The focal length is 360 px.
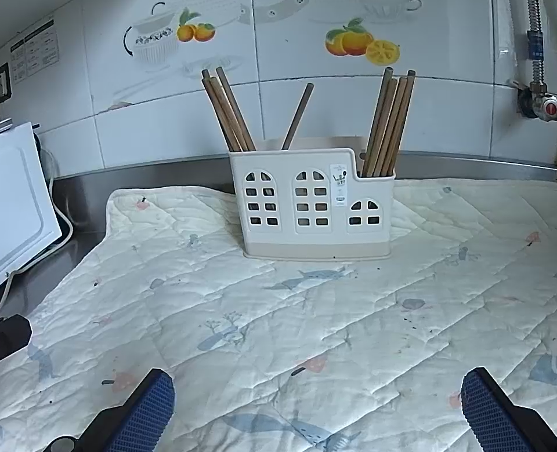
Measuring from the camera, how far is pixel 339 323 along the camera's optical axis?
332mm

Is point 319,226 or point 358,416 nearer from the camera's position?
point 358,416

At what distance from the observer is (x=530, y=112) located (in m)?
0.39

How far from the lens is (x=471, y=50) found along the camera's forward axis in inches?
15.31

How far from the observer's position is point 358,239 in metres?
0.43

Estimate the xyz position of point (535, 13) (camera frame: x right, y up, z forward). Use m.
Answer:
(0.308, 0.289, 0.305)

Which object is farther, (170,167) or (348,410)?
(170,167)

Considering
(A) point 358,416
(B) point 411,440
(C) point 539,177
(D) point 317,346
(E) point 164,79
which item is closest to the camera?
(B) point 411,440

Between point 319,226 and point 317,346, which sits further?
point 319,226

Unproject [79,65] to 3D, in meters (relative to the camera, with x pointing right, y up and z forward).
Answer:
(-0.378, 0.312, 0.548)

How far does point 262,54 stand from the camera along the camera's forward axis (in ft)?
1.55

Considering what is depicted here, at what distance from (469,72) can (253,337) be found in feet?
1.41

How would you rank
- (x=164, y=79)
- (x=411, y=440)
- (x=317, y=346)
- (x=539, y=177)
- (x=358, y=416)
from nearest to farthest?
1. (x=411, y=440)
2. (x=358, y=416)
3. (x=317, y=346)
4. (x=539, y=177)
5. (x=164, y=79)

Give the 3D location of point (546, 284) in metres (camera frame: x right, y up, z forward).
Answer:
(0.314, -0.060, 0.330)

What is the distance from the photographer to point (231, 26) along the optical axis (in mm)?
464

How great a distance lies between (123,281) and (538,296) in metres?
0.52

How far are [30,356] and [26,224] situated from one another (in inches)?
12.72

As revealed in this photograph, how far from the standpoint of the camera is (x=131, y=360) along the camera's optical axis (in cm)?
31.0

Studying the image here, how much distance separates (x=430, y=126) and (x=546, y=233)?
236 millimetres

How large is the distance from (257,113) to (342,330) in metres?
0.34

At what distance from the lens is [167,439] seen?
0.23m

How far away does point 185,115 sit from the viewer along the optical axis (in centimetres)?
54.3

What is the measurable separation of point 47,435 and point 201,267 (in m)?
0.29
